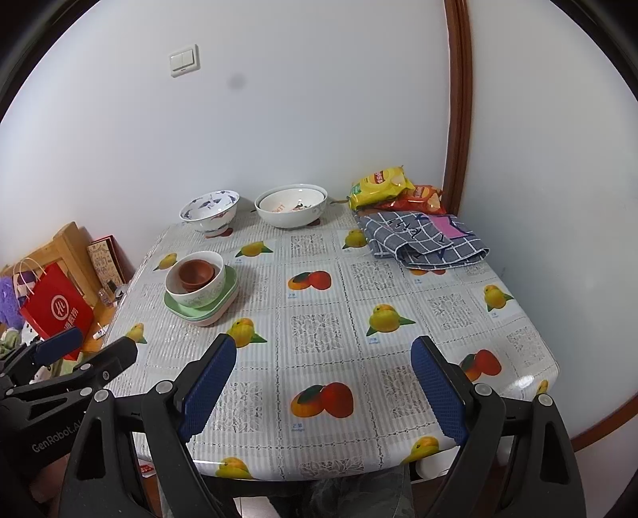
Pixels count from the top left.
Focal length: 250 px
- range to the surface at (287, 263): 52.9 cm
- the surface at (406, 232) or the surface at (448, 203) in front: The surface at (406, 232)
- the surface at (278, 152) distance from viewpoint: 65.5 cm
- depth of the surface at (490, 106): 45.8 cm
- measured depth of the surface at (458, 229): 53.6 cm
- camera depth of the surface at (485, 393): 6.7 cm
